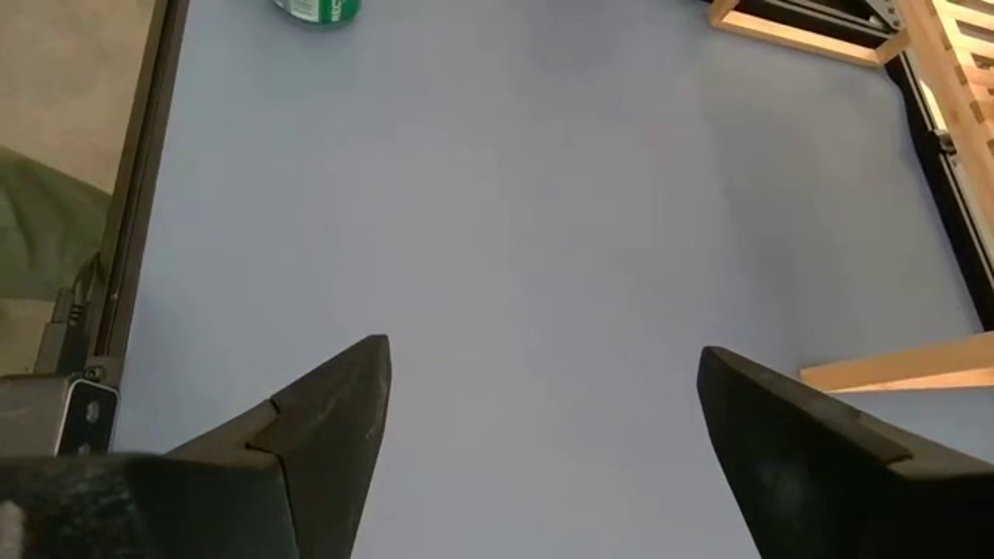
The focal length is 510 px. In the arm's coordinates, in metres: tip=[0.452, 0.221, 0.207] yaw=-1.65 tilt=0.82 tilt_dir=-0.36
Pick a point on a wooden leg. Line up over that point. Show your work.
Wooden leg: pixel (948, 365)
Spot straight below the gripper: (418, 452)
Gap right in the picture ≈ 0.308 m
Gap up in the picture ≈ 0.051 m
Picture right, in the arm's axes = (cos(yaw), sin(yaw)) = (cos(-1.65), sin(-1.65)) = (-0.079, -0.997)
Picture up, in the arm's axes = (-sin(yaw), cos(yaw)) = (0.997, -0.079)
Move = gap right × picture right + gap up × picture up = 0.308 × (-0.079, -0.997) + 0.051 × (0.997, -0.079) = (0.027, -0.311) m
Target = tip + move = (0.452, 0.221) + (0.027, -0.311) = (0.479, -0.090) m
Length of the move = √(0.027² + (-0.311)²) = 0.312 m
Lined up before the move (within 0.02 m)? 0.312 ≥ 0.02, so no
